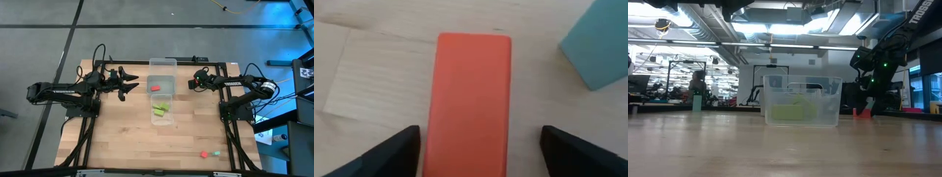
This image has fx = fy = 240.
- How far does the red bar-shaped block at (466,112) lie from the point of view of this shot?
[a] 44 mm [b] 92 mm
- b
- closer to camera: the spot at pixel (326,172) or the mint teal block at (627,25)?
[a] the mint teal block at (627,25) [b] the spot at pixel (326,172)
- a
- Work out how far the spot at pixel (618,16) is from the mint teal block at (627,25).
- 4 mm
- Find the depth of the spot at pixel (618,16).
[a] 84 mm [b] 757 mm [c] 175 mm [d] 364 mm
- a
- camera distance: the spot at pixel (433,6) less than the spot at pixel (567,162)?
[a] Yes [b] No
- b
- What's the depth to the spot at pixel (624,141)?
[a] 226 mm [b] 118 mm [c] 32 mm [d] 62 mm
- b
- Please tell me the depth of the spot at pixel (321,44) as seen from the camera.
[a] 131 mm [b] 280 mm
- a
